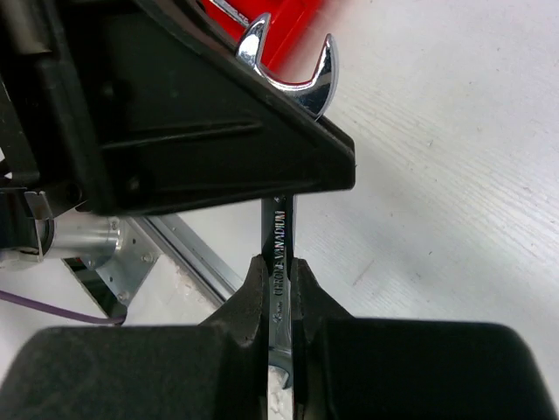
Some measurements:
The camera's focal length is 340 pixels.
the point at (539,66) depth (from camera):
257 mm.
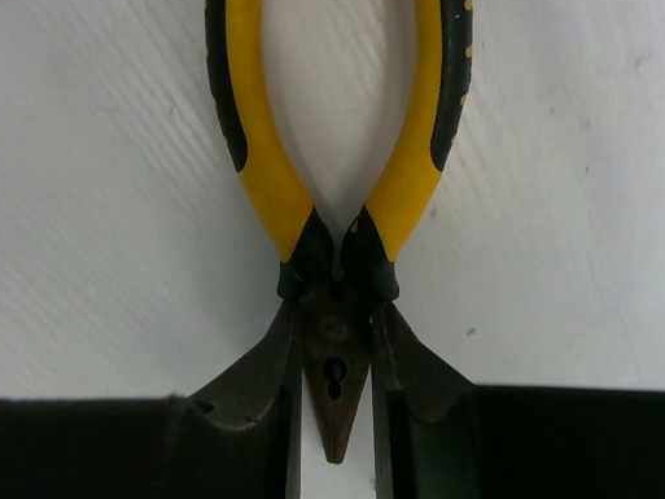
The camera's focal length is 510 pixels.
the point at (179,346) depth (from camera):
156 mm.
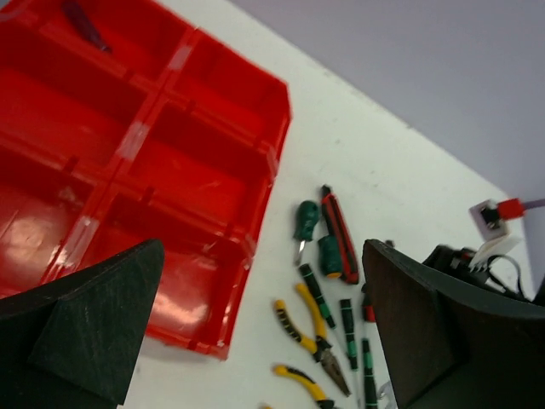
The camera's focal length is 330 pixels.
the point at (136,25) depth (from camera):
423 mm.
